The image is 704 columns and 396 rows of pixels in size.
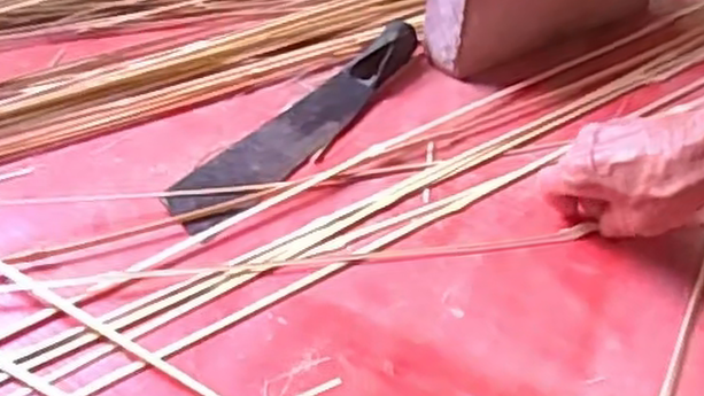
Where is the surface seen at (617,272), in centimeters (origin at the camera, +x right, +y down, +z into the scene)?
(18.1, 5.1, 60.2)

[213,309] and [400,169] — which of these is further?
[400,169]

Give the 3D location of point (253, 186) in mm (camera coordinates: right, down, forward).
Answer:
(-75, -9, 628)

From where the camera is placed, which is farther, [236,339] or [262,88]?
[262,88]

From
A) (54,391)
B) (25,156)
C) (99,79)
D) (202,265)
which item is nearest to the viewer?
(54,391)

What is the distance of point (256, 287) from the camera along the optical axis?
570 millimetres

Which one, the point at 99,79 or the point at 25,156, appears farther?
the point at 99,79

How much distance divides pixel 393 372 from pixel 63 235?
0.255 m

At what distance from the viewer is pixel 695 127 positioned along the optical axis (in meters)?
0.521

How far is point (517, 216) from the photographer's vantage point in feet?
2.051

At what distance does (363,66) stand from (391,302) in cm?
23.2

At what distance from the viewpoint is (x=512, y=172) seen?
0.659 metres

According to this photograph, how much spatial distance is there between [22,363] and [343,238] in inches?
9.20

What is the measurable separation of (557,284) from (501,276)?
0.123 feet

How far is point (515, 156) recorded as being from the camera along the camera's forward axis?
672 millimetres

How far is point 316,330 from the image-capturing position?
554mm

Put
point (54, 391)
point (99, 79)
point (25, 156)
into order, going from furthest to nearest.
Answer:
1. point (99, 79)
2. point (25, 156)
3. point (54, 391)

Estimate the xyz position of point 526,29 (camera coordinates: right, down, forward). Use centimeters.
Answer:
(14.9, -14.6, 73.2)

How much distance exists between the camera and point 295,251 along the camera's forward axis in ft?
1.944

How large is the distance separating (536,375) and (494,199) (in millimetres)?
145

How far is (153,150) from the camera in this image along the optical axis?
656mm

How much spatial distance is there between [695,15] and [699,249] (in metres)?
0.283

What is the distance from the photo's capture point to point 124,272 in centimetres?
56.6
